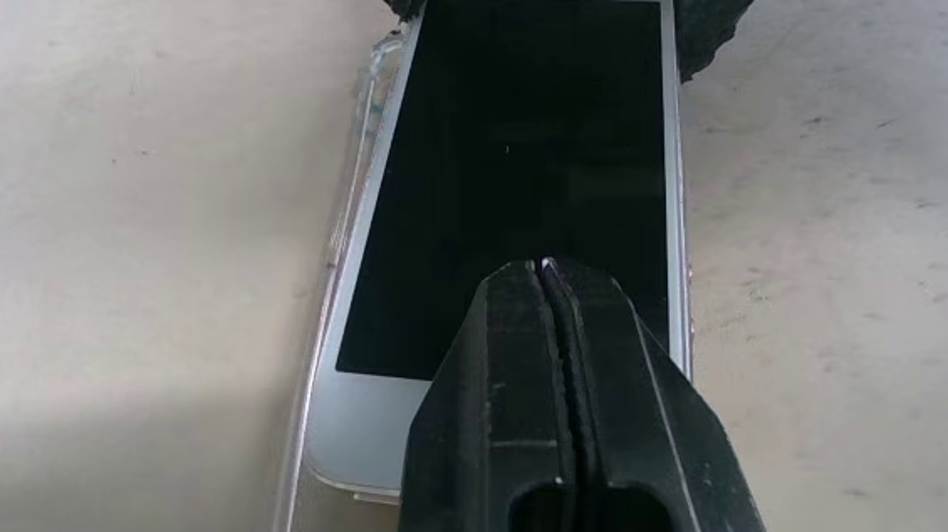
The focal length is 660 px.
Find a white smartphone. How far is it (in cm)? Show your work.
Pixel: (529, 143)
Edges: (354, 224), (683, 224)
Span in pixels = 683 - 354 = 329 px
Actual span ~ 5.7 cm
Depth = focal length * actual span / span in pixels = 660 * 5.7 / 329 = 11.4 cm
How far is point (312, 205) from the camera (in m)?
0.124
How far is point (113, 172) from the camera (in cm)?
12.8
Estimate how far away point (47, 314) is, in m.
0.110
